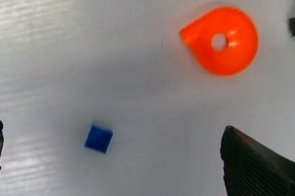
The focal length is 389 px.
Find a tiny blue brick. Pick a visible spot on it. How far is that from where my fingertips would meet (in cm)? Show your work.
Where the fingertips would meet: at (109, 130), depth ≈ 14.9 cm
Tiny blue brick: at (98, 138), depth ≈ 27.4 cm
Forward = object depth − fingertip depth = 27.4 − 14.9 = 12.5 cm
Right of the fingertips ≈ -1.3 cm
Down from the fingertips ≈ 2.0 cm
Total distance = √(forward² + right² + down²) = √(12.5² + (-1.3)² + 2.0²) = 12.7 cm
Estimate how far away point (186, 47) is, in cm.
28.0
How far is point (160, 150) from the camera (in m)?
0.285
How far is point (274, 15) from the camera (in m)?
0.288
